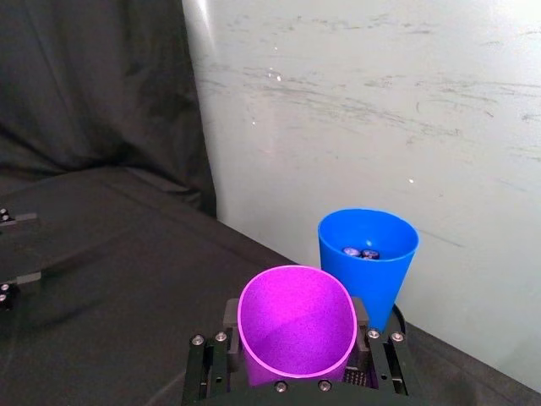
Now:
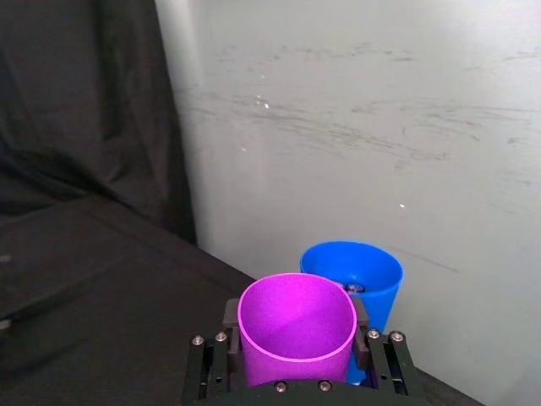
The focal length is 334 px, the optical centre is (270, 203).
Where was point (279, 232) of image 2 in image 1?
[287, 205]
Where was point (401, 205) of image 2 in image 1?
[411, 181]
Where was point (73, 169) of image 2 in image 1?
[85, 137]
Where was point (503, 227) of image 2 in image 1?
[510, 203]
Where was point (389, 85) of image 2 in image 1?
[405, 58]
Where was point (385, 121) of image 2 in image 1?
[398, 96]
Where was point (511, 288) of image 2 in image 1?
[514, 262]
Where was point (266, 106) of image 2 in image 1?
[278, 78]
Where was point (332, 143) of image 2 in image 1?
[344, 117]
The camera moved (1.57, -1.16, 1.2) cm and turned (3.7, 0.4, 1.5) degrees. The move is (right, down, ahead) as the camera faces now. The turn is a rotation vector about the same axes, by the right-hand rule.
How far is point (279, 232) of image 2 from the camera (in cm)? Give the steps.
Match in image 1: (287, 205)
Lens distortion: small
With the camera's turn undone = (287, 205) rotated by (-3.7, -0.4, -1.5) degrees = (285, 226)
Shift in x = 285 − 279 = 6 px, too small to triangulate
Depth by eye ≈ 84.1 cm
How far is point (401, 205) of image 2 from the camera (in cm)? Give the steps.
Match in image 1: (411, 181)
Lens distortion: small
With the camera's turn undone = (411, 181) rotated by (-3.7, -0.4, -1.5) degrees = (408, 199)
Shift in x = 408 − 401 = 7 px, too small to triangulate
Depth by eye ≈ 57.9 cm
